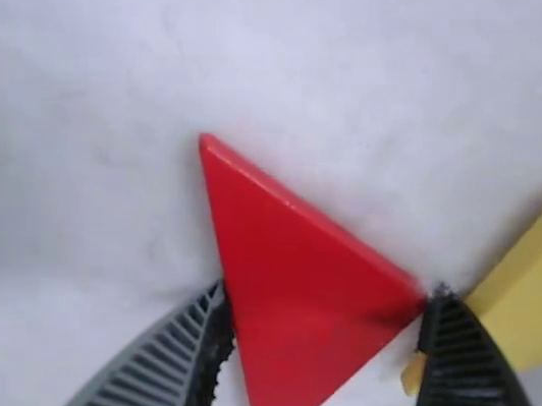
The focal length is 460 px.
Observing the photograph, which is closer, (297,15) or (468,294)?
(297,15)

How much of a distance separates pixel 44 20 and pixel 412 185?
8.6 centimetres

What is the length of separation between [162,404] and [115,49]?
0.230 ft

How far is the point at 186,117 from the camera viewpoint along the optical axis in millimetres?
101

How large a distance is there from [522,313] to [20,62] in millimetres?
125

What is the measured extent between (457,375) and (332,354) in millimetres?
39

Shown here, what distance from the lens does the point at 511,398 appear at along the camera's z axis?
0.08 m

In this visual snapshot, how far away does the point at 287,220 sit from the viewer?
10.2 cm

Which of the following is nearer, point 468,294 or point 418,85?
point 418,85

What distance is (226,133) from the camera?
0.10 meters

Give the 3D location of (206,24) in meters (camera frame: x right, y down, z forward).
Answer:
(-0.013, -0.035, 0.092)

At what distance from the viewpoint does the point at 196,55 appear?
0.10m

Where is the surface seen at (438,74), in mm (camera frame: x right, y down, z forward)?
(34, -26, 96)

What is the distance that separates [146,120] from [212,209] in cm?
2.4

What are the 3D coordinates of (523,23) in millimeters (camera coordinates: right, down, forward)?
(49, -35, 91)

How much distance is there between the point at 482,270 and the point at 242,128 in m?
0.07

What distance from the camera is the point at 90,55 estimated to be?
9.5 cm

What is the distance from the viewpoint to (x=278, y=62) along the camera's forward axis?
0.10 m

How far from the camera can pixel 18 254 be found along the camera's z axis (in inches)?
4.63

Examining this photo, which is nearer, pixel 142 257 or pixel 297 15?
pixel 297 15

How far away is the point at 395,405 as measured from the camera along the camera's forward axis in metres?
0.14
